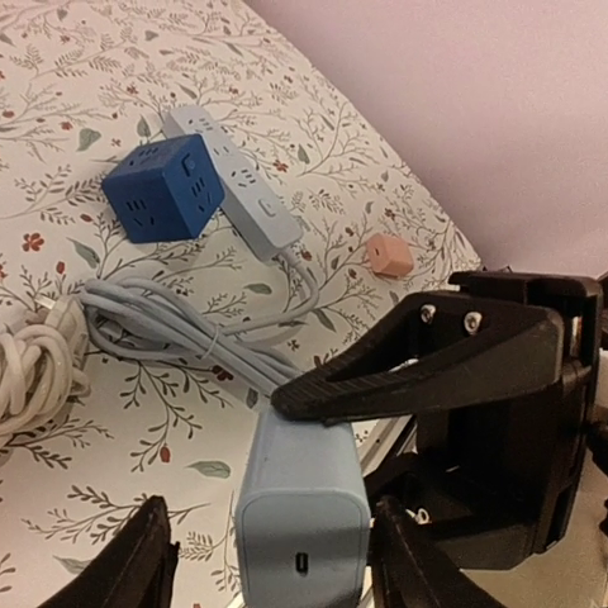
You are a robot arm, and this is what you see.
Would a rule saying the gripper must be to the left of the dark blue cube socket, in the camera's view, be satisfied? No.
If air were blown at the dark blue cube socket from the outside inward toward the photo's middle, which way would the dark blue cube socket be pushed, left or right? Right.
